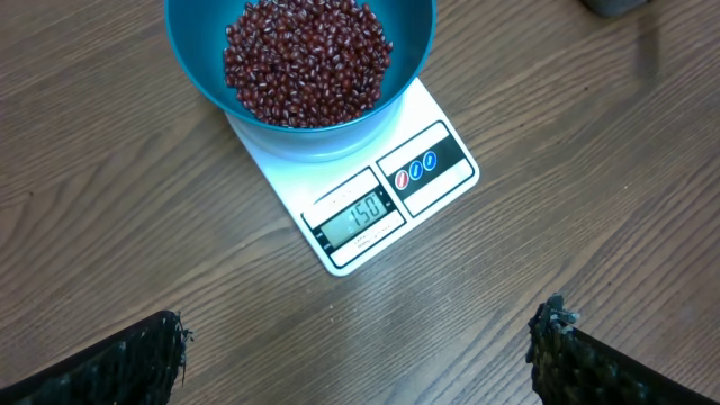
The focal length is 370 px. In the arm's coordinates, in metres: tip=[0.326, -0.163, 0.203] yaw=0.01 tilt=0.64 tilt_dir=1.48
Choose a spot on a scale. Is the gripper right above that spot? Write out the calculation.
Scale: pixel (433, 124)
Spot straight below the gripper: (342, 290)
Error right in the picture ≈ 0.073 m
Error up in the picture ≈ 0.136 m
Picture right, in the arm's axes = (cos(yaw), sin(yaw)) = (cos(0.01), sin(0.01)) = (1.000, 0.010)
Picture up, in the arm's axes = (-sin(yaw), cos(yaw)) = (-0.010, 1.000)
Move = error right × picture right + error up × picture up = 0.073 × (1.000, 0.010) + 0.136 × (-0.010, 1.000) = (0.072, 0.137) m
New position = tip + move = (0.326, -0.163) + (0.072, 0.137) = (0.398, -0.026) m
Length of the move = √(0.072² + 0.137²) = 0.155 m
Lined up (within 0.02 m)? 0.155 ≥ 0.02, so no
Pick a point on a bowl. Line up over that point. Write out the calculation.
Bowl: pixel (194, 51)
Spot straight below the gripper: (342, 290)
Error right in the picture ≈ -0.100 m
Error up in the picture ≈ 0.155 m
Picture right, in the arm's axes = (cos(yaw), sin(yaw)) = (cos(0.01), sin(0.01)) = (1.000, 0.010)
Picture up, in the arm's axes = (-sin(yaw), cos(yaw)) = (-0.010, 1.000)
Move = error right × picture right + error up × picture up = -0.100 × (1.000, 0.010) + 0.155 × (-0.010, 1.000) = (-0.102, 0.154) m
New position = tip + move = (0.326, -0.163) + (-0.102, 0.154) = (0.224, -0.009) m
Length of the move = √((-0.102)² + 0.154²) = 0.185 m
Already lined up (within 0.02 m)? 0.185 ≥ 0.02, so no
